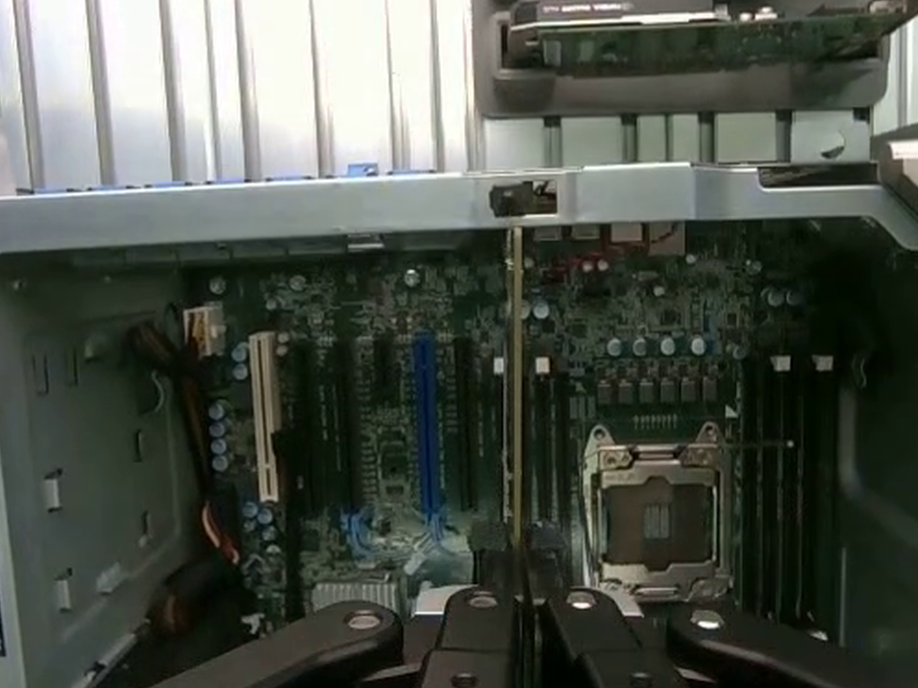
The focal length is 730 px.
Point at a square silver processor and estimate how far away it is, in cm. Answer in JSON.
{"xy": [656, 498], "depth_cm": 37.3}
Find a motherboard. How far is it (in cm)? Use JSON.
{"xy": [359, 368], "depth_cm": 37.6}
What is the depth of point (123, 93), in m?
0.39
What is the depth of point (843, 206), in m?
0.23
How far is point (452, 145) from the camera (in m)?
0.38
